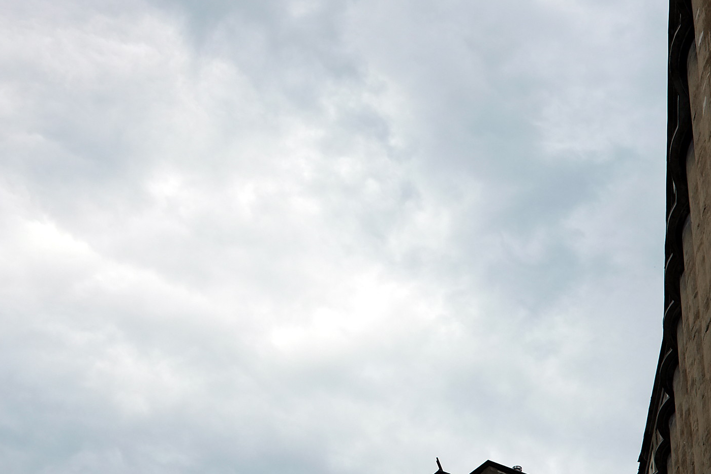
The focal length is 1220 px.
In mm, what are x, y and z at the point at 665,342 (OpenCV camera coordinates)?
(9183, 3120, 35664)

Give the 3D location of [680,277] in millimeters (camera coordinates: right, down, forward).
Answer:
(9145, 1140, 34039)

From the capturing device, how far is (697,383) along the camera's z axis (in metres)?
28.9

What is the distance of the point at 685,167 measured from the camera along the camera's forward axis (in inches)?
1301

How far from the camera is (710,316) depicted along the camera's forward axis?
26.8 metres

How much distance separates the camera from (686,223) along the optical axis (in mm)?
32941

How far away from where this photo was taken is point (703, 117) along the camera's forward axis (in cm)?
2888

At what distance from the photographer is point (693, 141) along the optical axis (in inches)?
1229

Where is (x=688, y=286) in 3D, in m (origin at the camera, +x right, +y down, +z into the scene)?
(8.72, 1.31, 31.60)

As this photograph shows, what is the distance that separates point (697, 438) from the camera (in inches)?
1118

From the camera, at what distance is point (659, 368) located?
122ft

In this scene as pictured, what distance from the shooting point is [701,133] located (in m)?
29.0
